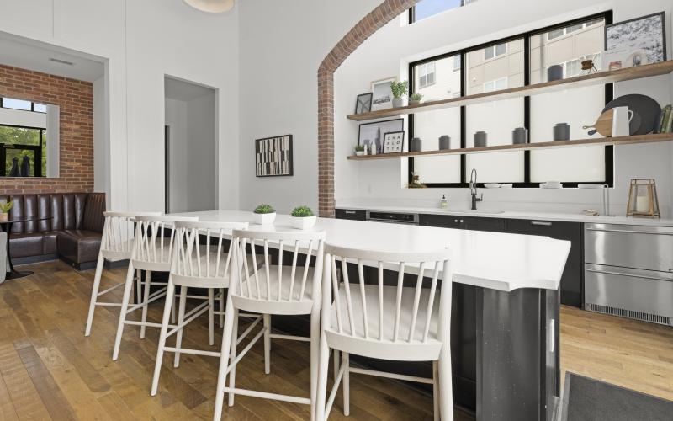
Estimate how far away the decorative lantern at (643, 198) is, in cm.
319.3
